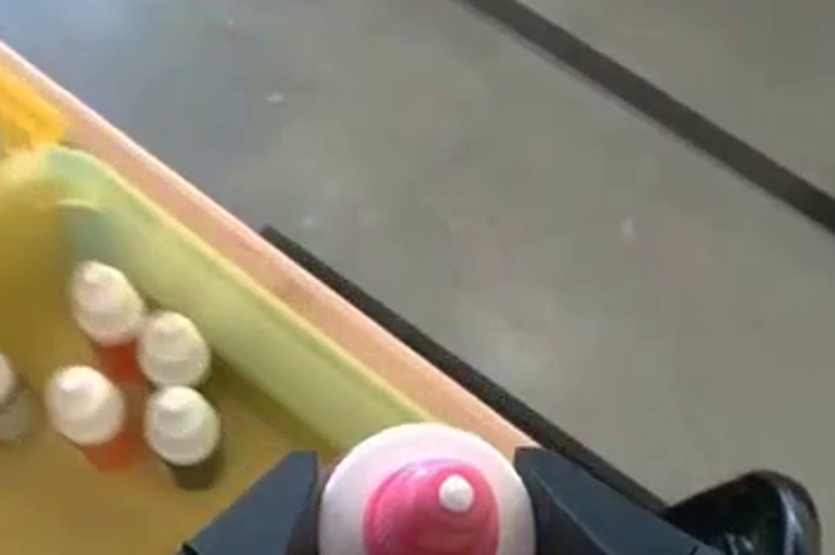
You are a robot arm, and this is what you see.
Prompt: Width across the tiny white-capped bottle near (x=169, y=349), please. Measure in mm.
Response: 18

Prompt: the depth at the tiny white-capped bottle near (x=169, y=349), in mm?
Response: 194

